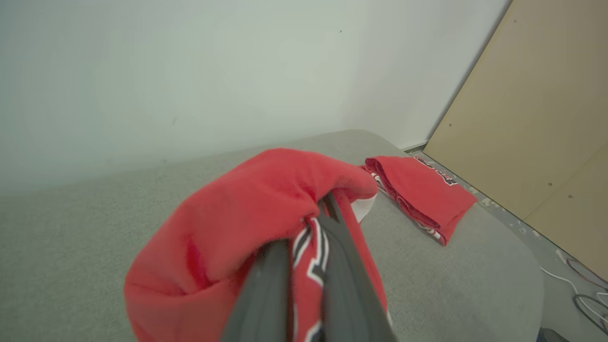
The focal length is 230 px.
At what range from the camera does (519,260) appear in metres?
0.413

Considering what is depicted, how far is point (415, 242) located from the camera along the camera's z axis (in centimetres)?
37.7

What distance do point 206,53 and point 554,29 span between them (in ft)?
3.951

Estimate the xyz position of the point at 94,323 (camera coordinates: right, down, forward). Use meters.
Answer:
(-0.178, 0.121, 0.186)

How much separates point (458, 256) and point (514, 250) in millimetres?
153

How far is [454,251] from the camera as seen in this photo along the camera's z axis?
38.9 centimetres

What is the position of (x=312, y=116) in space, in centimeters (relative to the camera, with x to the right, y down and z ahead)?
(2.5, -19.5, 69.1)

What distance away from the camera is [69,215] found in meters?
0.259

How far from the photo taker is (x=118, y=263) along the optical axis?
0.229 m

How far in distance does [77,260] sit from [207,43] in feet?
1.280

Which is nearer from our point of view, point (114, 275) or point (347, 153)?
point (114, 275)

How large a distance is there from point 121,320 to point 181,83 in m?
0.396

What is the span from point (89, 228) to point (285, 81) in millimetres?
478

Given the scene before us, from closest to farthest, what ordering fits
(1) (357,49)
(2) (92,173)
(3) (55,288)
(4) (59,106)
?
(3) (55,288) < (4) (59,106) < (2) (92,173) < (1) (357,49)

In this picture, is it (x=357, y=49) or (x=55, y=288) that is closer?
(x=55, y=288)

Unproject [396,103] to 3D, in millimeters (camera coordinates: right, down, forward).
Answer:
(372, -312, 924)

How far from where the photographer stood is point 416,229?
40.2 cm

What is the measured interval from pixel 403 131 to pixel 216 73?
0.946m

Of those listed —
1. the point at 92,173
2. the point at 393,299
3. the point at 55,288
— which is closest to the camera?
the point at 55,288

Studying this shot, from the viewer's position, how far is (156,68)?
393mm

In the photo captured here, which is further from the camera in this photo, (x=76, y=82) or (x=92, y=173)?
(x=92, y=173)

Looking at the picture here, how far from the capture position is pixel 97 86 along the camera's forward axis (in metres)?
0.358

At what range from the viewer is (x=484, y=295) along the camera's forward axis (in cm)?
33.4
